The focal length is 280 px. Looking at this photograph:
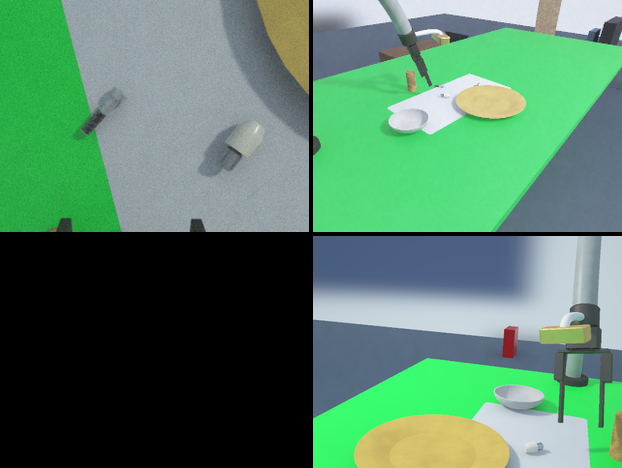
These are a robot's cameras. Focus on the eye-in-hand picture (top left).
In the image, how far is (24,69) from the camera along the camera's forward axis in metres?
0.211

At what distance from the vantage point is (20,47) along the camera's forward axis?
0.696 feet

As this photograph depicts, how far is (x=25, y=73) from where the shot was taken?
211 millimetres

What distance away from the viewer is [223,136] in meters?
0.195

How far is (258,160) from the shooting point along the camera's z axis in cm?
19.2

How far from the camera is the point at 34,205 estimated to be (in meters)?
0.205

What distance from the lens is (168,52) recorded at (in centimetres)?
20.1
